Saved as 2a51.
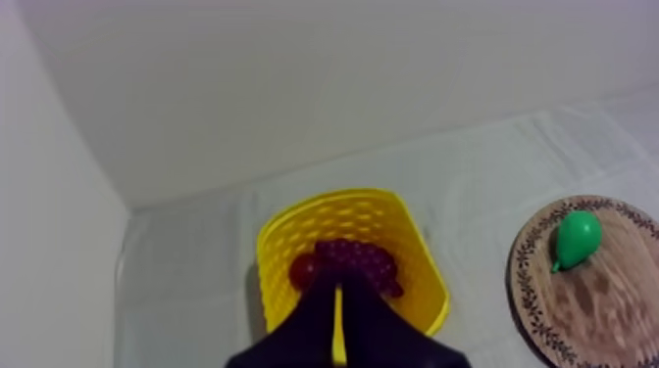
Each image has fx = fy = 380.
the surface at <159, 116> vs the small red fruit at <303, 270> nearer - The small red fruit at <303, 270>.
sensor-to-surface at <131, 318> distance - 21.1 in.
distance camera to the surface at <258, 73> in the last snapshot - 22.5 in.
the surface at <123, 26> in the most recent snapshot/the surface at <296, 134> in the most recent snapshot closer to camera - The surface at <123, 26> in the most recent snapshot.
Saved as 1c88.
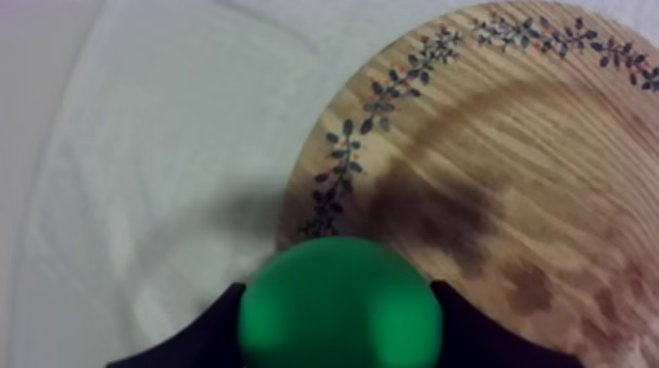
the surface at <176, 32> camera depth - 9.9 in.
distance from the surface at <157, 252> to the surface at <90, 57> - 7.2 in.
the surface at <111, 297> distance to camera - 11.2 in.
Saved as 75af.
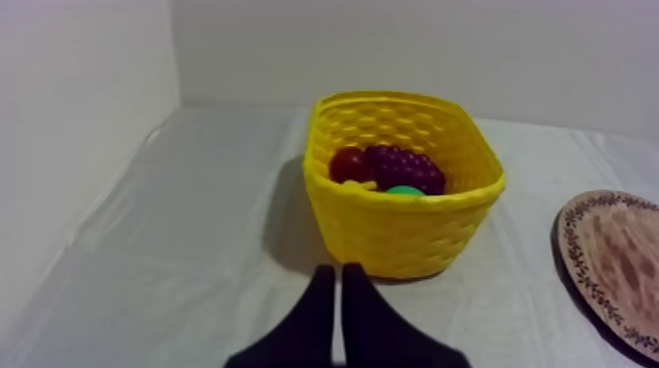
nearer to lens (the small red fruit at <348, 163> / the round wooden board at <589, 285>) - The round wooden board.
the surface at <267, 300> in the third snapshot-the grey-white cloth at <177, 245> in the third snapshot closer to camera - The surface at <267, 300> in the third snapshot.
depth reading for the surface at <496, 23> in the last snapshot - 22.7 in.
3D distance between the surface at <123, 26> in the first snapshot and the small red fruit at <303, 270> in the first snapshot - 17.8 in.
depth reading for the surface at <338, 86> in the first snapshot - 24.1 in.
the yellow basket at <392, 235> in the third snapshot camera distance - 12.2 in.
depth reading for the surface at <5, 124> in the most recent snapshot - 11.0 in.
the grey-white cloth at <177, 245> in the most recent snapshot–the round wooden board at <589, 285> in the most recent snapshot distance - 17.9 in.
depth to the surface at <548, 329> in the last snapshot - 11.7 in.
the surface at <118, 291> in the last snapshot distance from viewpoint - 13.4 in.
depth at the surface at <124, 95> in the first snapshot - 21.4 in.
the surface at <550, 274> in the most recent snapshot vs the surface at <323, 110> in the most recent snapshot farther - The surface at <323, 110> in the most recent snapshot.
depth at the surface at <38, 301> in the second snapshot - 12.4 in.
